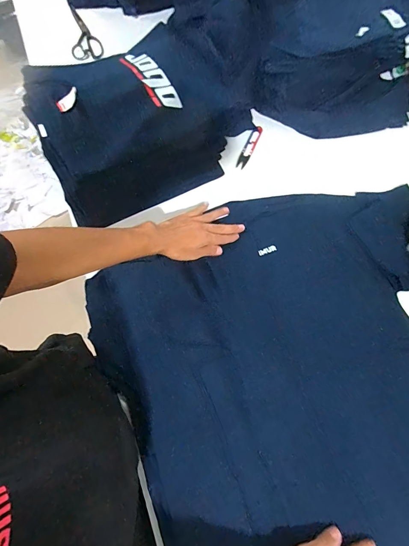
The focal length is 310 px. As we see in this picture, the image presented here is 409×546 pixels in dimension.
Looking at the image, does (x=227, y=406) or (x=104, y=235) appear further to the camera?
(x=227, y=406)

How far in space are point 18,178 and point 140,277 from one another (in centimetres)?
157.9

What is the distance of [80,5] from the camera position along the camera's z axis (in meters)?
0.880

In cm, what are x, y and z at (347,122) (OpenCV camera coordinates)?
(33.8, -35.6, 72.6)

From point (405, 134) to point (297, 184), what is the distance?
25.1 cm

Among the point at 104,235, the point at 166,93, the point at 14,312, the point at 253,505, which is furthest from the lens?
the point at 14,312

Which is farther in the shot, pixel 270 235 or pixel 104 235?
pixel 270 235

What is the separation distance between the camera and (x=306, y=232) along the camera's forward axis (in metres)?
0.615

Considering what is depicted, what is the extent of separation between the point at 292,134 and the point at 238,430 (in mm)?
643

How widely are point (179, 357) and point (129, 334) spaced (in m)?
0.105

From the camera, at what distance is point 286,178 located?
0.692 metres

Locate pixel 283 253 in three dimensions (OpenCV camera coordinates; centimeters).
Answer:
(15.9, -4.0, 61.5)

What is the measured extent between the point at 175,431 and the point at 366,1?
98.9 cm

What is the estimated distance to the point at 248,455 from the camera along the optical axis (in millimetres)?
532

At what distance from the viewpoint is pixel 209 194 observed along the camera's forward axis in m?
0.681

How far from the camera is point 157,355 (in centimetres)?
58.2

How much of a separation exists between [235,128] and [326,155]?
214 millimetres

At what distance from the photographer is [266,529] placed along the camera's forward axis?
48.2cm

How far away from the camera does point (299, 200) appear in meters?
0.633

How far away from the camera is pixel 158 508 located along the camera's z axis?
474 mm

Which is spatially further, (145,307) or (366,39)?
(366,39)

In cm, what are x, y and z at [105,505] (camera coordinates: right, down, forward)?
(-14.2, 33.3, 44.1)

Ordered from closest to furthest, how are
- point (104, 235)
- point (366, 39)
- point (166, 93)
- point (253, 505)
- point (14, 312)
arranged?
1. point (104, 235)
2. point (253, 505)
3. point (166, 93)
4. point (366, 39)
5. point (14, 312)
